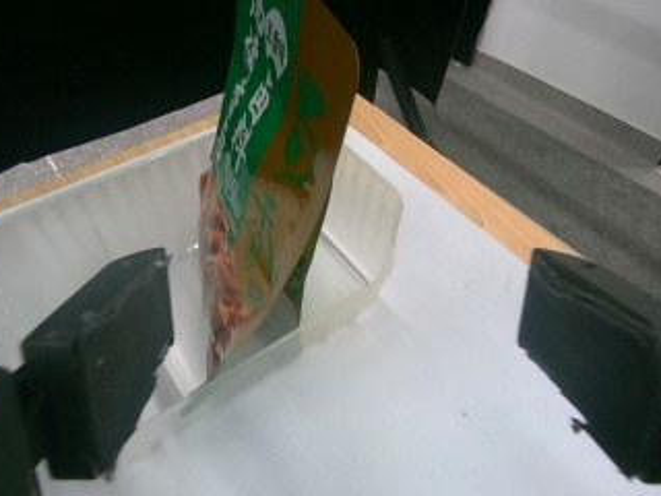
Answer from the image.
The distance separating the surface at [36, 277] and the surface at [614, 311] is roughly 31.9 cm.
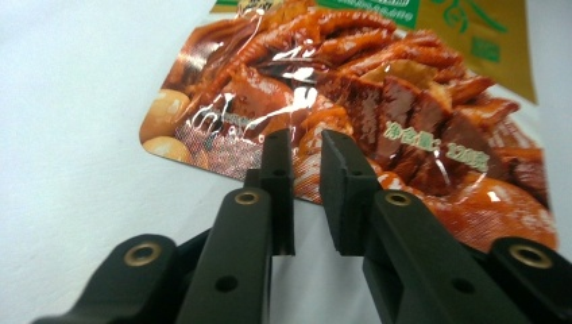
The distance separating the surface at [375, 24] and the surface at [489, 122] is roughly 6.8 cm.
